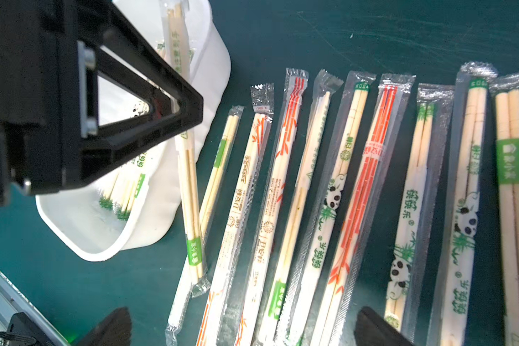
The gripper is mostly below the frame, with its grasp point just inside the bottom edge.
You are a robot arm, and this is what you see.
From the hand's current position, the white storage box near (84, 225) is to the left.
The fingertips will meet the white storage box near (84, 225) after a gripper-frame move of 16.8 cm left, 6.0 cm down and 15.5 cm forward.
